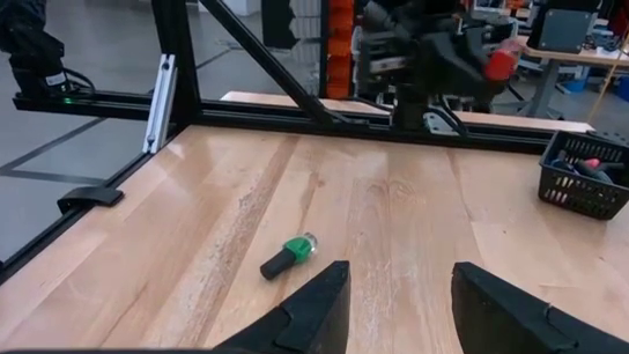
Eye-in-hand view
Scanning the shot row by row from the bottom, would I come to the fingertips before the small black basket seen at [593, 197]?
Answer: Yes.
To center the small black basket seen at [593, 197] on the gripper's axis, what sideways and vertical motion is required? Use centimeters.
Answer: Right: 26.1 centimeters / down: 8.4 centimeters.
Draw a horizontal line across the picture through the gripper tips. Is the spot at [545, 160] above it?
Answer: Yes.
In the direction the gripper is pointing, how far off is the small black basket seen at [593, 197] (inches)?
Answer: 12.7 inches.
